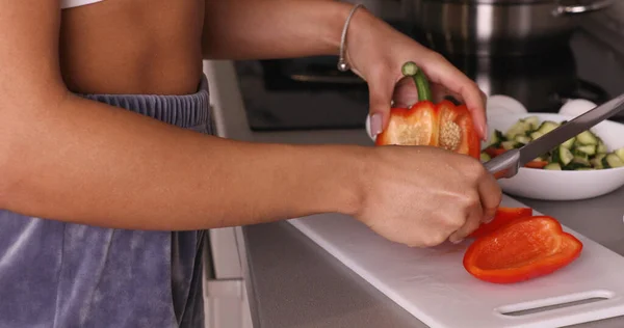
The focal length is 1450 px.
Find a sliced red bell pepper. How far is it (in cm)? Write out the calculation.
Position in the image: (522, 251)
Edges: (464, 264), (577, 239)
Apparent size = √((577 − 464)² + (264 − 239)²) = 116 px
Physical size ≈ 8.5 cm
Distance = focal length × physical size ÷ apparent size = 1450 × 8.5 ÷ 116 = 106.2 cm
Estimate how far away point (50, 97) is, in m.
0.899
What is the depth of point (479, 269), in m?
1.021
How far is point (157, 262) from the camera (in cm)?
104.0
